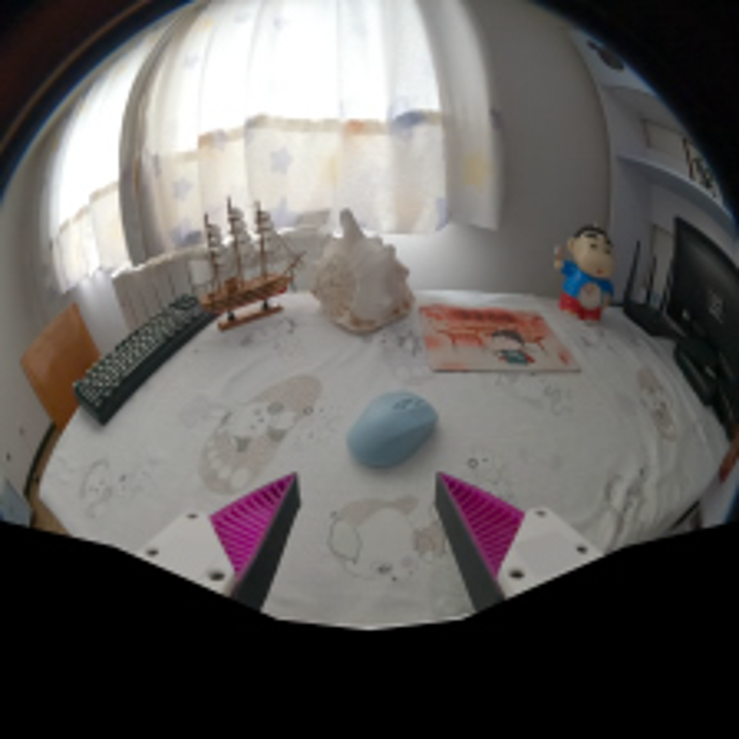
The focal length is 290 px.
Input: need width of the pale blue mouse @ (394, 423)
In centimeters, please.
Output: 8.6 centimeters, roughly.
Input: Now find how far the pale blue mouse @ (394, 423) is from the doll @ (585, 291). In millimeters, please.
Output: Somewhere around 533 millimeters.
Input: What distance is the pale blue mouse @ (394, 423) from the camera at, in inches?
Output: About 10.6 inches.
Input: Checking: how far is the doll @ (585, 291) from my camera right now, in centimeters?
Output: About 47.4 centimeters.
